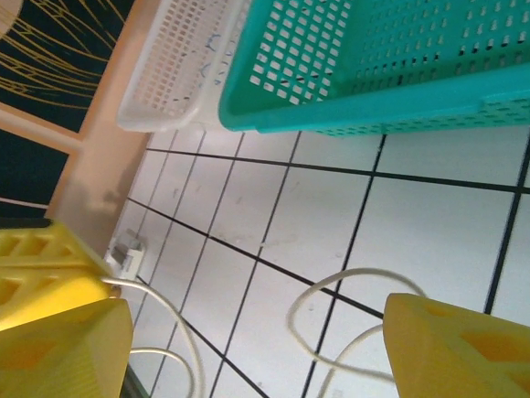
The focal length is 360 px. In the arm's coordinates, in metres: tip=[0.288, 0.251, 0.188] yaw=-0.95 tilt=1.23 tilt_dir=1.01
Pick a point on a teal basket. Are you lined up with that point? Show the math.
Teal basket: pixel (355, 46)
Going straight down, the gripper lands at: (495, 369)
Gap right in the picture ≈ -0.014 m
Gap up in the picture ≈ 0.274 m
Picture right, in the arm's axes = (cos(yaw), sin(yaw)) = (cos(-0.95), sin(-0.95)) = (0.582, -0.813)
Picture up, in the arm's axes = (-sin(yaw), cos(yaw)) = (0.813, 0.582)
Move = gap right × picture right + gap up × picture up = -0.014 × (0.582, -0.813) + 0.274 × (0.813, 0.582) = (0.215, 0.171) m
Goal = tip + move = (0.288, 0.251) + (0.215, 0.171) = (0.503, 0.422) m
Length of the move = √(0.215² + 0.171²) = 0.275 m
Lined up (within 0.02 m)? 0.275 ≥ 0.02, so no
